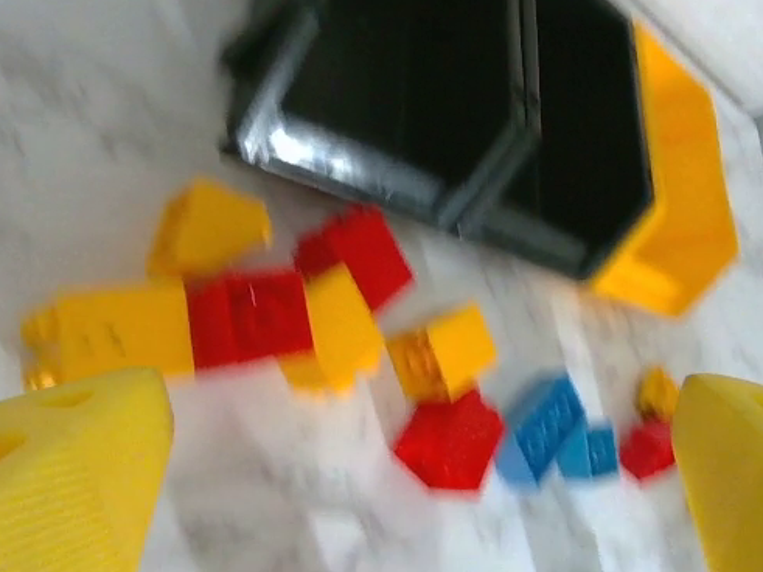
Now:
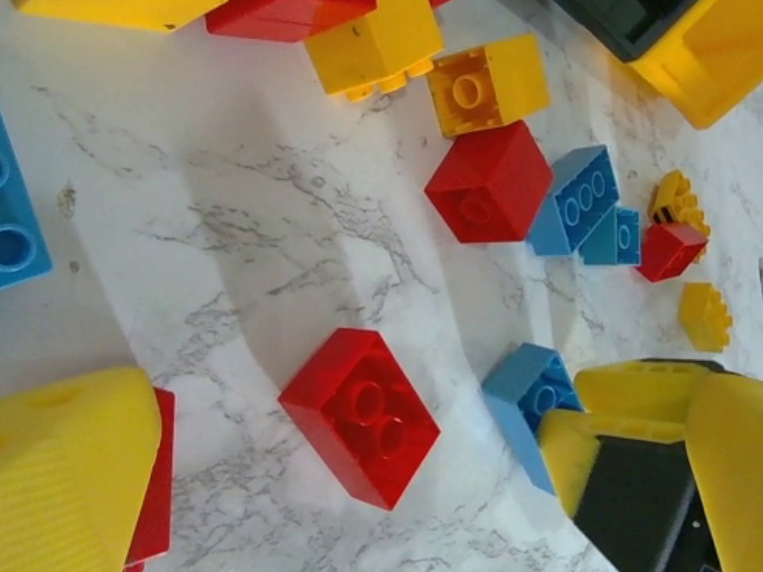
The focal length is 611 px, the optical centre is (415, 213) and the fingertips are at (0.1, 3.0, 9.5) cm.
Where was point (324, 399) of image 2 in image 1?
out of view
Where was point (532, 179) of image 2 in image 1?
[482, 432]
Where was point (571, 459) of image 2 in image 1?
out of view
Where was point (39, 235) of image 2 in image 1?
out of view
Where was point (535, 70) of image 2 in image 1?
[479, 331]
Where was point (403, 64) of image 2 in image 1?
[349, 365]
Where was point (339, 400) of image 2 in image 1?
out of view
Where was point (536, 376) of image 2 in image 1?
out of view
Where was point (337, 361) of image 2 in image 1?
out of view
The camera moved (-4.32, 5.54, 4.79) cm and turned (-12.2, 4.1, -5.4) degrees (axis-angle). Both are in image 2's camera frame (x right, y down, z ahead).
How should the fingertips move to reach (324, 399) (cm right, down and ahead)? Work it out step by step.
Same point in image 1: out of view, so can't triangulate
Depth ≈ 17.5 cm
Right of the camera = (x - centre x) · depth / focal length = (324 - 415) · 17.5 / 611 = -2.6 cm
Down from the camera = (y - centre y) · depth / focal length = (399 - 213) · 17.5 / 611 = 5.3 cm
From the fingertips = (right, down, depth) - fingertips = (-2.6, 5.3, 17.5) - (0.1, 3.0, 9.5) = (-2.7, 2.3, 8.0) cm
Between the fingers? no
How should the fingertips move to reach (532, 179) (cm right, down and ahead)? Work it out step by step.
Same point in image 1: (482, 432)
Lens distortion: small
Without the rotation = (482, 432) rotated by (12.2, -4.1, 5.4) degrees = (422, 296)
Parallax in y = 296 - 179 = 117 px
Pixels from centre = 296 - 213 = 83 px
Depth = (focal length · move down - pixels from centre · move ahead) / parallax = (611 · 5.54 - 83 · 4.79) / 117 = (3384.94 - 397.57) / 117 = 2987.37 / 117 = 25.5 cm
Right of the camera = (x - centre x) · depth / focal length = (532 - 415) · 25.5 / 611 = 4.9 cm
Down from the camera = (y - centre y) · depth / focal length = (179 - 213) · 25.5 / 611 = -1.4 cm
From the fingertips = (right, down, depth) - fingertips = (4.9, -1.4, 25.5) - (0.1, 3.0, 9.5) = (4.8, -4.4, 16.0) cm
Between the fingers? no
